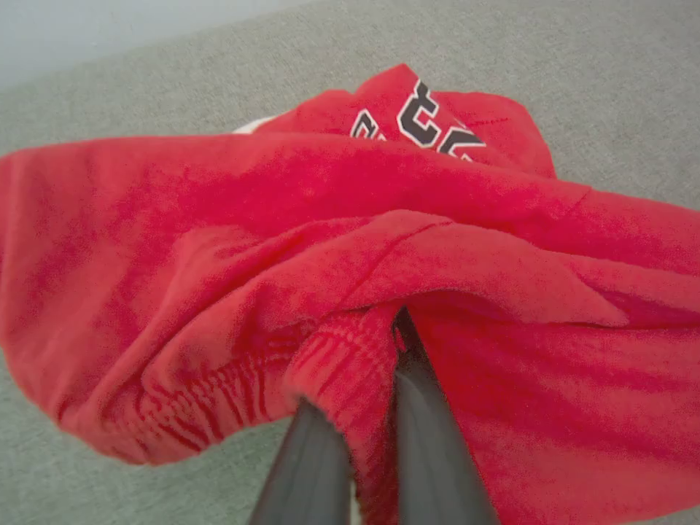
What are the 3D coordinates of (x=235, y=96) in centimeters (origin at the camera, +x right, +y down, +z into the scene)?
(-6.2, -9.0, 19.7)

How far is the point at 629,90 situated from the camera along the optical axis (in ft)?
0.68

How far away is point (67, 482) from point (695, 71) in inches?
16.43

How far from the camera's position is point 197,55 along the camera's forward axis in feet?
0.72

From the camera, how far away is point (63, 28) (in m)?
0.29

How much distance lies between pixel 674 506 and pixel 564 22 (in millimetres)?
299

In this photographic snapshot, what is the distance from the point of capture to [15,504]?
0.12 metres

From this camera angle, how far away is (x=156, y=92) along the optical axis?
0.658 feet

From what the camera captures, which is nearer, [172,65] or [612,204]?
[612,204]

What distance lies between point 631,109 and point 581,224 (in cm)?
14.4

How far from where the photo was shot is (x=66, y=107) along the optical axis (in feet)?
0.65

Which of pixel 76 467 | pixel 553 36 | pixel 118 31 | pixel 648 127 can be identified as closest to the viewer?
pixel 76 467

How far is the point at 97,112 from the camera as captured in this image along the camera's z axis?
194 mm

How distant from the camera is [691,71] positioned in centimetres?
22.4

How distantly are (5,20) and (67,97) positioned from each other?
15.1 centimetres

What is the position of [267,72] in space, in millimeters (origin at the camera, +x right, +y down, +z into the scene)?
(-48, -110, 207)

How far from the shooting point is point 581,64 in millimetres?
216

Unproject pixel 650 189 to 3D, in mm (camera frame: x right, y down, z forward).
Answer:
(163, -39, 175)

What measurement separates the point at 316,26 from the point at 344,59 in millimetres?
42

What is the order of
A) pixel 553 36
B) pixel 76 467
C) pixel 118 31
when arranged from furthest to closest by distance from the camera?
pixel 118 31 > pixel 553 36 > pixel 76 467

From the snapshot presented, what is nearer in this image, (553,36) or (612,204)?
(612,204)

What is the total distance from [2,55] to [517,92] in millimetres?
391

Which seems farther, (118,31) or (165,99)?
(118,31)
